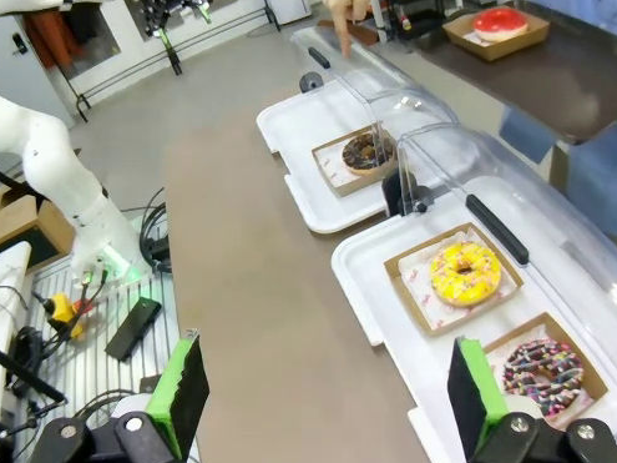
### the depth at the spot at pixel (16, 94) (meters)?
Approximately 3.52 metres

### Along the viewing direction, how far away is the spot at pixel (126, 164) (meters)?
Approximately 2.93 metres

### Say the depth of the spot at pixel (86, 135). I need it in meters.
Approximately 3.60 metres

